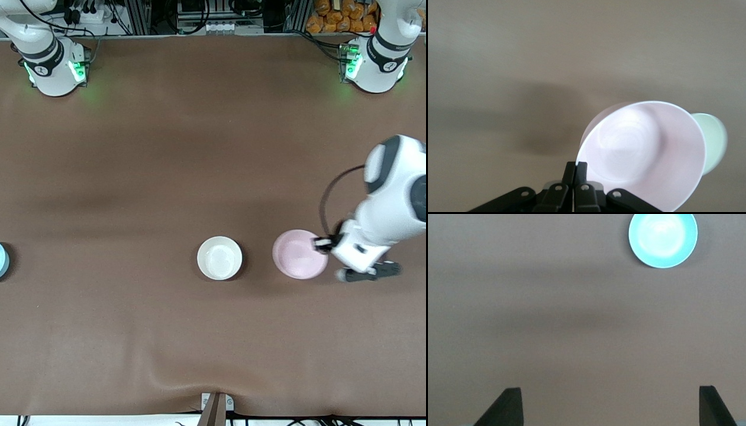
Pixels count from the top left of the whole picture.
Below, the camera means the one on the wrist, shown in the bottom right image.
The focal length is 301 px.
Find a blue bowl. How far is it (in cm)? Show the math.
Position in the image: (663, 233)
Edges: (628, 233), (697, 233)
Size in pixels = 697 − 628 = 69 px
True size ≈ 12.4 cm
Depth = focal length × true size ÷ size in pixels = 301 × 12.4 ÷ 69 = 54.1 cm
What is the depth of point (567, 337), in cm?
59.6
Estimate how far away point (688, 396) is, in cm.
61.6
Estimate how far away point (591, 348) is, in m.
0.60
